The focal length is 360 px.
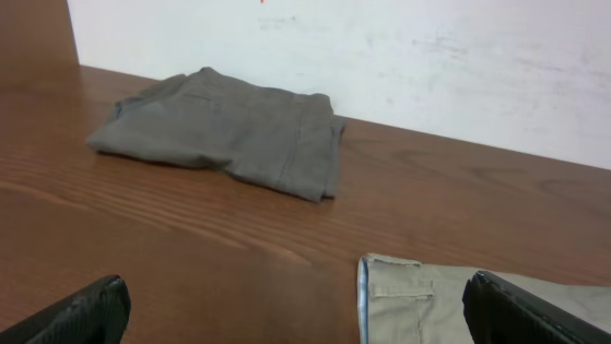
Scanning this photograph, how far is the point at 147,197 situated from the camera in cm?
37.1

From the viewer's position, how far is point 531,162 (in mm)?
557

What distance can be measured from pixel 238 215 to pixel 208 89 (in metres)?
0.251

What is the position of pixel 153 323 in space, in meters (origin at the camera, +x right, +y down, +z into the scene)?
(-0.111, 0.111, 0.256)

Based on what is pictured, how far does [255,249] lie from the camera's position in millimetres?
329

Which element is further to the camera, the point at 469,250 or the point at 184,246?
the point at 469,250

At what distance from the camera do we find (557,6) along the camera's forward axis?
47.1 centimetres

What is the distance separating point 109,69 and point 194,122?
1.070ft

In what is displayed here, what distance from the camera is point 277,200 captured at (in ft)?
1.292

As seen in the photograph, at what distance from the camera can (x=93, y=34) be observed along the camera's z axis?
2.019 ft

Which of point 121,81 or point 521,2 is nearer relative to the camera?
point 521,2

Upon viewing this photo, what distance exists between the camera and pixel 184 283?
28.8cm

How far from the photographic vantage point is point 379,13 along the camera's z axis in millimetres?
514

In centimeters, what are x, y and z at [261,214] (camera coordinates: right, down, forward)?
(-4.6, 4.5, 37.1)

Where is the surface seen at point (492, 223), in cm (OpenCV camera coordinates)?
(21.5, 5.9, 41.3)

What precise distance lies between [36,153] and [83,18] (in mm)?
324

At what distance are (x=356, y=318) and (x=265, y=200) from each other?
0.530ft

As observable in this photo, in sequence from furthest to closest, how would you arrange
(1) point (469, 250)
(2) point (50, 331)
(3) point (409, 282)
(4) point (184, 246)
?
(1) point (469, 250), (4) point (184, 246), (3) point (409, 282), (2) point (50, 331)

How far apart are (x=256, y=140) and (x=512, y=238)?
1.036ft

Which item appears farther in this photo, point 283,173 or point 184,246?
point 283,173

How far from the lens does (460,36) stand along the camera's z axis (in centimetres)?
51.0

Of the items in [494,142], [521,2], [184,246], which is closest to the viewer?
[184,246]

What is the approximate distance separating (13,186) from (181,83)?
0.928 ft
